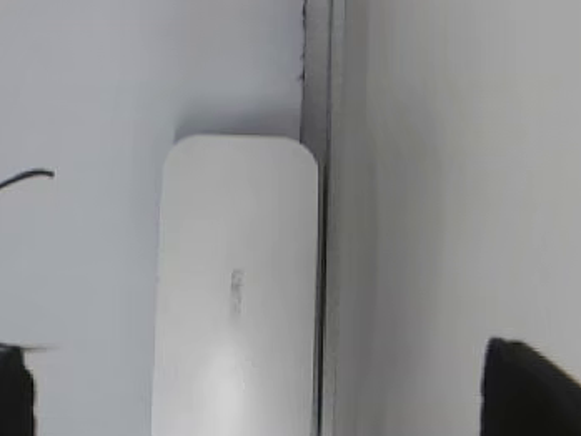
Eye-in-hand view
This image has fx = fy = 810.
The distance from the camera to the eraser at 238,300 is thirty-four centimetres.
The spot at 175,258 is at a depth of thirty-four centimetres.
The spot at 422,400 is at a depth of thirty-five centimetres.
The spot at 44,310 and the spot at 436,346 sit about seventeen centimetres from each other.
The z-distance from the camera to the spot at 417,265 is thirty-six centimetres.
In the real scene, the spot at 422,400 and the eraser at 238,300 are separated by nine centimetres, point to point.
